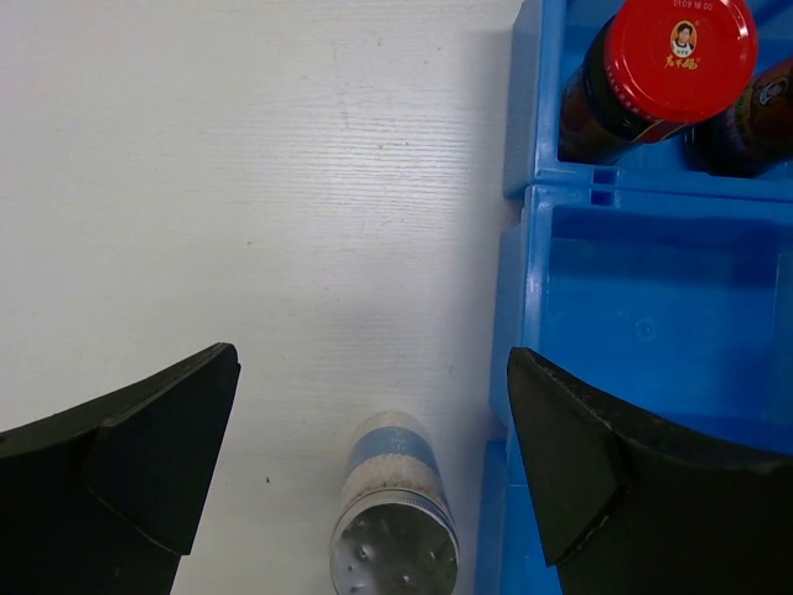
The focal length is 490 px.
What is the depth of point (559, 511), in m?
0.103
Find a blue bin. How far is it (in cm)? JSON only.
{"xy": [554, 30], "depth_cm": 23.7}
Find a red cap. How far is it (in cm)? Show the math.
Pixel: (682, 56)
Opposite edges: (606, 61), (755, 61)
Size in the image = 755 - 606 = 149 px
Physical size ~ 6.3 cm
Distance from the camera = focal length * physical size / size in the image = 490 * 6.3 / 149 = 20.7 cm
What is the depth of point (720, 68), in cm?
21.0
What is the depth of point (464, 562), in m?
0.362
